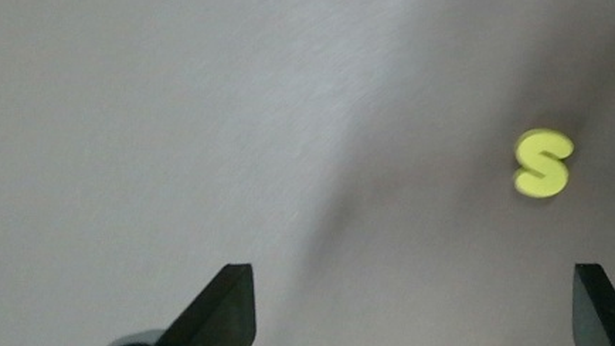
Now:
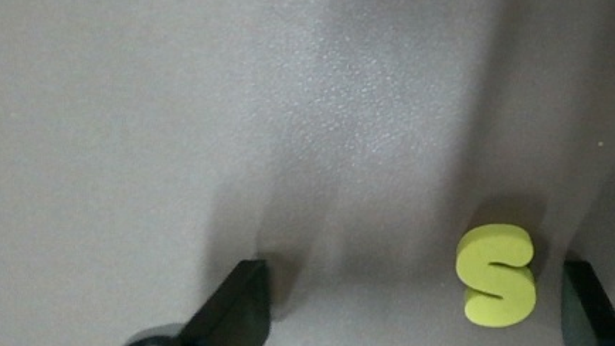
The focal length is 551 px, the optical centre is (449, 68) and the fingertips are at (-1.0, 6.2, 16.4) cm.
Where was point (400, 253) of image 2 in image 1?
[470, 145]
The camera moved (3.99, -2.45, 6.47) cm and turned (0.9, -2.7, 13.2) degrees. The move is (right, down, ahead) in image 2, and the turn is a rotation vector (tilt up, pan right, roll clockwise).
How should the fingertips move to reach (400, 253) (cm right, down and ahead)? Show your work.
Same point in image 1: (470, 145)
Lens distortion: small
Corrected for the turn = (470, 145) rotated by (-0.9, 2.7, -13.2) degrees = (514, 144)
Shift in x = 514 − 400 = 114 px
Pixels from centre = 514 − 449 = 65 px
Depth = (focal length × move right − pixels from centre × move ahead) ÷ shift = (551 × 3.99 − 65 × 6.47) ÷ 114 = (2198.49 − 420.55) ÷ 114 = 1777.94 ÷ 114 = 15.6 cm
Right of the camera = (x − centre x) × depth ÷ focal length = (400 − 449) × 15.6 ÷ 551 = -1.4 cm
Down from the camera = (y − centre y) × depth ÷ focal length = (253 − 68) × 15.6 ÷ 551 = 5.2 cm
Offset = (right, down, depth) − fingertips = (-1.4, 5.2, 15.6) − (-1.0, 6.2, 16.4) = (-0.4, -1.0, -0.8) cm
Between the fingers? maybe
